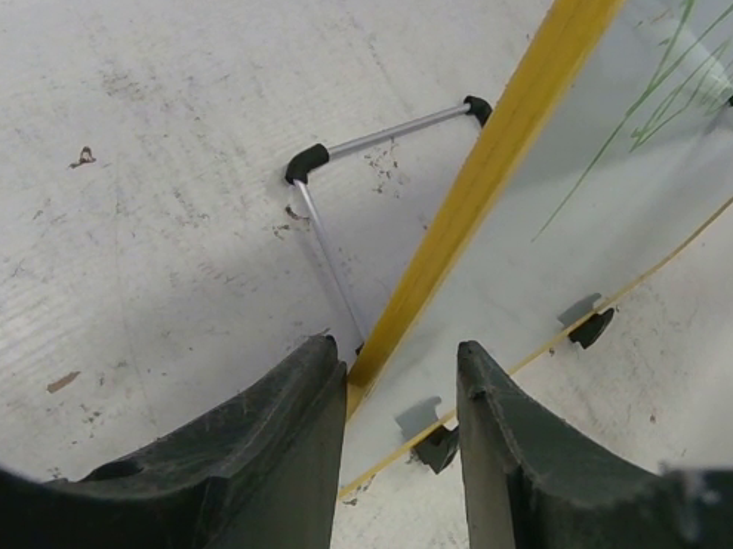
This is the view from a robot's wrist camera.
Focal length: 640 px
Question: Estimate how far pixel (154, 172) lies from pixel (322, 188) in the physical scene.
Answer: Close to 8.2 centimeters.

Question: Estimate how far pixel (701, 418) lies from pixel (151, 341) in the physical scene.
Answer: Close to 40.7 centimeters.

Question: Estimate how far pixel (455, 236) lies from pixel (409, 518) in the physical scene.
Answer: Close to 25.1 centimeters.

Question: Work out how far pixel (701, 418) is from the camera's viewpoint.
Answer: It's roughly 47.2 centimeters from the lens.

Question: Check: pixel (455, 236) nearer than 30 centimeters to camera?
Answer: yes

